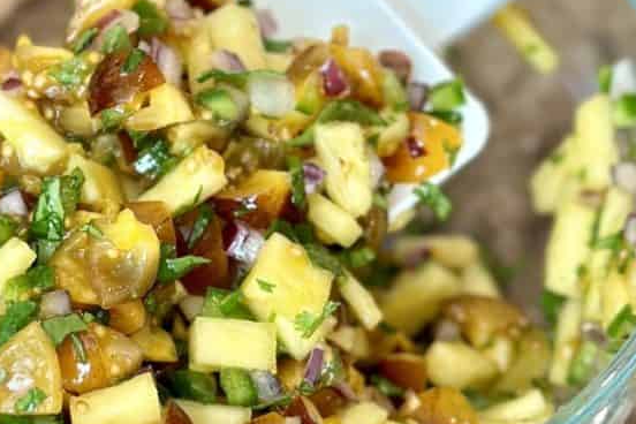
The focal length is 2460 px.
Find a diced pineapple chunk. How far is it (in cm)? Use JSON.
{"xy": [288, 294], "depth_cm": 36.8}
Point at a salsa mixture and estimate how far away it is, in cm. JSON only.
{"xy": [157, 269], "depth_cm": 36.6}
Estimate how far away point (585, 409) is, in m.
0.352
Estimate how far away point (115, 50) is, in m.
0.386
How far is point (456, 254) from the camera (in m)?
0.436
